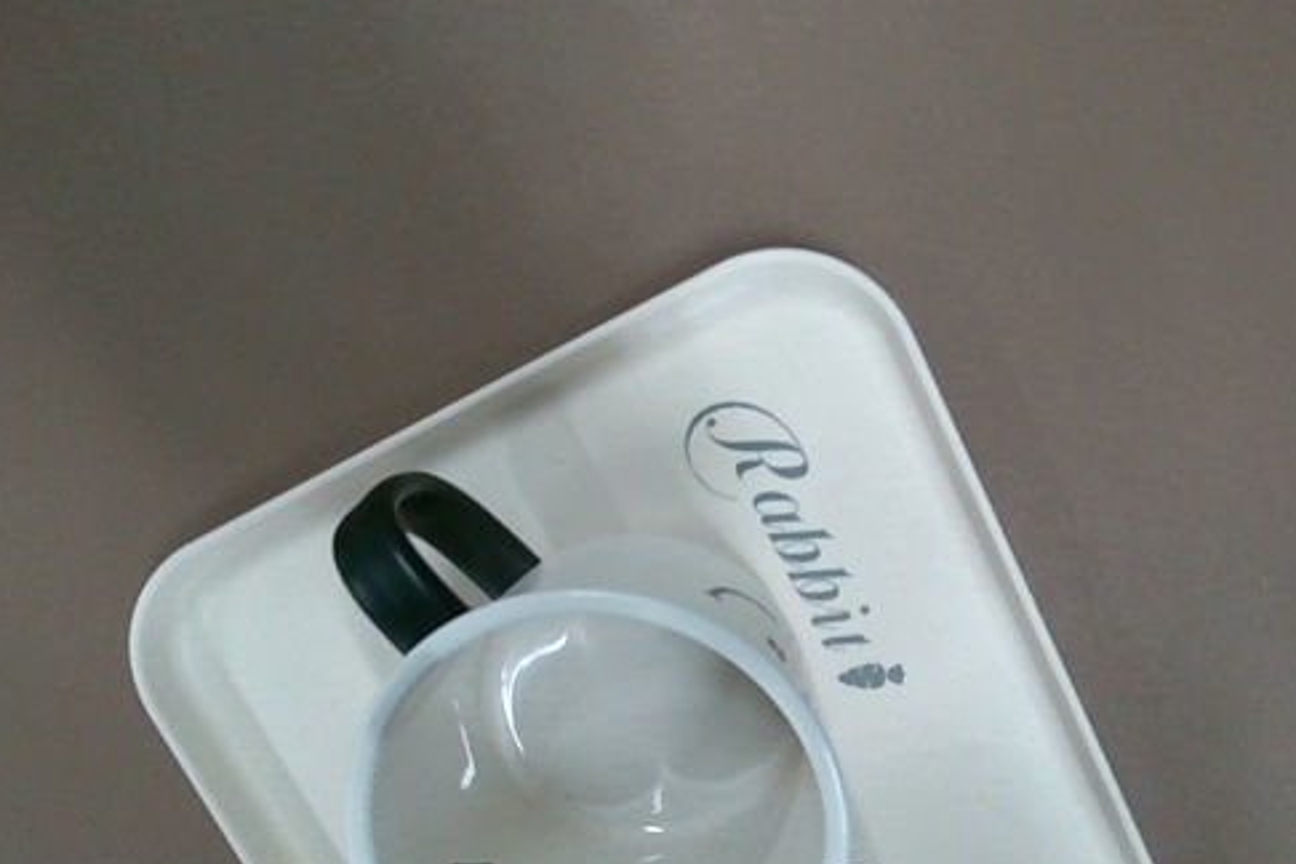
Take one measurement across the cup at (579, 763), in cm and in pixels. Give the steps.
True size ≈ 8.8 cm
Edges: (352, 774), (832, 752)
Size in pixels = √((832 − 352)² + (774 − 752)²) = 481 px
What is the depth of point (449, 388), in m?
0.265
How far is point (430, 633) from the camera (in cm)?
20.1
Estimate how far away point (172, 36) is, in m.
0.250
